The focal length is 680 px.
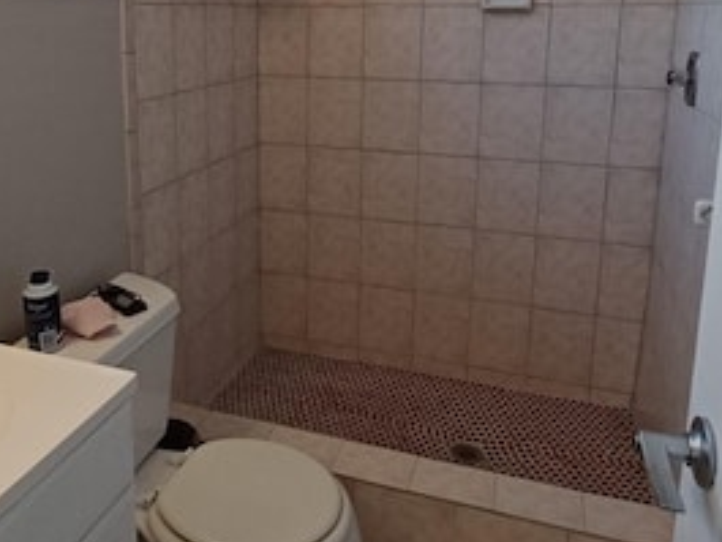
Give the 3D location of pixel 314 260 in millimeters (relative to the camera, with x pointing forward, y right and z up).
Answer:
(2507, -179, 63)

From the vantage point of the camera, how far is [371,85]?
7.35 feet

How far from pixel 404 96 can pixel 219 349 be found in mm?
1028

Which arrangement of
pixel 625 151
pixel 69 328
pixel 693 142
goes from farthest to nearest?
pixel 625 151, pixel 693 142, pixel 69 328

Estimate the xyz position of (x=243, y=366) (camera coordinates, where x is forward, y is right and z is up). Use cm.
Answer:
(247, -42, -30)

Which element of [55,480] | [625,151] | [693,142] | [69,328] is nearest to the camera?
[55,480]

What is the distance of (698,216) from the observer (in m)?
1.44

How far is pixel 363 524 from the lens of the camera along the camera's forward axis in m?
1.85

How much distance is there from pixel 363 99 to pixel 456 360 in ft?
3.16

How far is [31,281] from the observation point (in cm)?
123

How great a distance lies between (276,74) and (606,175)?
3.67ft

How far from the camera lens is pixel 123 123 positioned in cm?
154

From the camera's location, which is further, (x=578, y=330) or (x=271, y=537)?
(x=578, y=330)

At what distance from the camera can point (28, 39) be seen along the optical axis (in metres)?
1.21

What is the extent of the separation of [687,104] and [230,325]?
1.50 m

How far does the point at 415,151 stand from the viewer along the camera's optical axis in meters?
2.30

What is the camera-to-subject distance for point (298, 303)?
8.44ft

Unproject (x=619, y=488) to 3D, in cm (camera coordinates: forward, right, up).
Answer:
(196, 64, -52)

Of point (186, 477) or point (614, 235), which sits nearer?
point (186, 477)

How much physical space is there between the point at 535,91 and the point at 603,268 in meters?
0.60

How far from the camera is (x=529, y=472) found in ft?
6.64

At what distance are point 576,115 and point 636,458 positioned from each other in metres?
0.98

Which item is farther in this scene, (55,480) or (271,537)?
(271,537)
